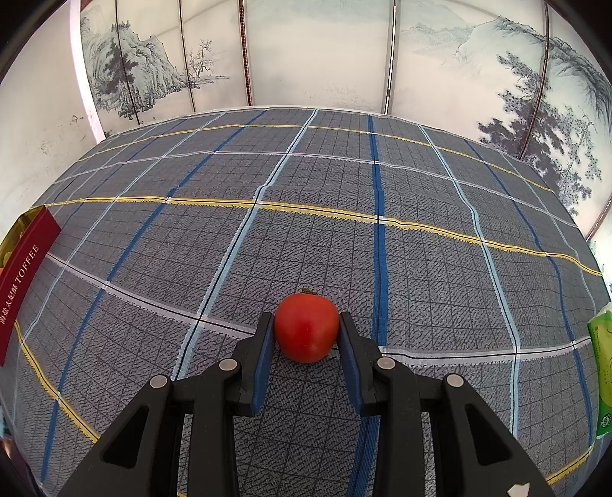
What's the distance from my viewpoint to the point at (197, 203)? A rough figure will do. 205 millimeters
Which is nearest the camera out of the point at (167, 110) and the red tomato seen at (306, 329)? the red tomato seen at (306, 329)
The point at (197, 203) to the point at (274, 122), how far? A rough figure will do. 239 millimeters
